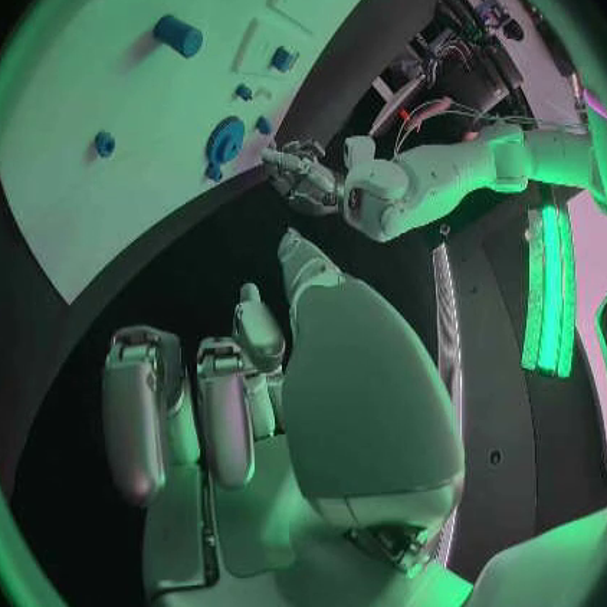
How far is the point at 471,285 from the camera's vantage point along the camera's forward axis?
62.85 inches

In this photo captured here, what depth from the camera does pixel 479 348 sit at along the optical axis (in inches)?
47.65

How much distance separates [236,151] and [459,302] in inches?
87.26

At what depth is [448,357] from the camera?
1.442 meters

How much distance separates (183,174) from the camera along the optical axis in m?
0.208

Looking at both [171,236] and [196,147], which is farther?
[171,236]

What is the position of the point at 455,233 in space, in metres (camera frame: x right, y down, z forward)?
(2.135, -0.829, 2.198)

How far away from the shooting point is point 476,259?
5.461ft

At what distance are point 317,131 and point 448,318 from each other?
6.330ft

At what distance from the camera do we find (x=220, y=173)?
0.836 ft

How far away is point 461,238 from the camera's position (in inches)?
81.18

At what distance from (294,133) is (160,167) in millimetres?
346

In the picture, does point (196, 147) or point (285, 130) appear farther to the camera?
point (285, 130)

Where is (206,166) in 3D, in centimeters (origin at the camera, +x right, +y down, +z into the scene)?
(-14.1, -16.2, 23.9)

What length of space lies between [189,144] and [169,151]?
0.095 feet

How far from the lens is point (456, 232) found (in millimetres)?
2179

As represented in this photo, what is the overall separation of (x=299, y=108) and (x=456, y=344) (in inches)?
74.66

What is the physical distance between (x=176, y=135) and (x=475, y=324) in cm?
210.1

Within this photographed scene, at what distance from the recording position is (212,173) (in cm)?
24.5

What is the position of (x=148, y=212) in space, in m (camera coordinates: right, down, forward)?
(-0.196, -0.096, 0.192)
